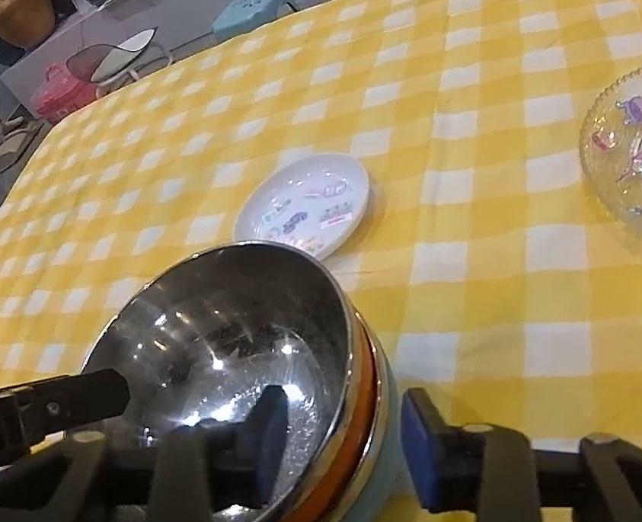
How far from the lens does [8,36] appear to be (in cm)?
215.3

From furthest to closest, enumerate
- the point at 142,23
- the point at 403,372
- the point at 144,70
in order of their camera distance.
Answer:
1. the point at 142,23
2. the point at 144,70
3. the point at 403,372

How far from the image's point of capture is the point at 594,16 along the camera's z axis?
368 millimetres

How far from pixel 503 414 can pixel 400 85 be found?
0.909 ft

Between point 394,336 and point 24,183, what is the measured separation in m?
0.67

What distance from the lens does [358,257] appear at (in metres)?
0.33

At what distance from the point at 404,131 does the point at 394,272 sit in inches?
4.80

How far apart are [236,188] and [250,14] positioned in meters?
1.21

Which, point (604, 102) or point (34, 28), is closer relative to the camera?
point (604, 102)

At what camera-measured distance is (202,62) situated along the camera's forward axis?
26.09 inches

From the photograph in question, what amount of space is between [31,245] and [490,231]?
1.649 ft

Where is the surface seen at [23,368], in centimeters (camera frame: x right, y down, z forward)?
(-25.9, 9.2, 44.2)

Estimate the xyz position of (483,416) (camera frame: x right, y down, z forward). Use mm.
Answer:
(71, 68, 237)

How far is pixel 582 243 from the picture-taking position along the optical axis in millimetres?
264

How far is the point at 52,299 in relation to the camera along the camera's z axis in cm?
48.4

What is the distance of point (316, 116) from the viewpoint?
0.45 m

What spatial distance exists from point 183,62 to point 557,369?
0.62 metres

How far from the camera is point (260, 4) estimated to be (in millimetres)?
1485

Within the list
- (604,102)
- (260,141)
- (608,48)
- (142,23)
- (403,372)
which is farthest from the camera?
(142,23)

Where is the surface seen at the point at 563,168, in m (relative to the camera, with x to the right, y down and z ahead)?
(0.136, -0.053, 0.299)

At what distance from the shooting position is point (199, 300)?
22.3 centimetres

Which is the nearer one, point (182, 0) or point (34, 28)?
point (182, 0)

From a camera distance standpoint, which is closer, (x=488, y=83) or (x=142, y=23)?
(x=488, y=83)
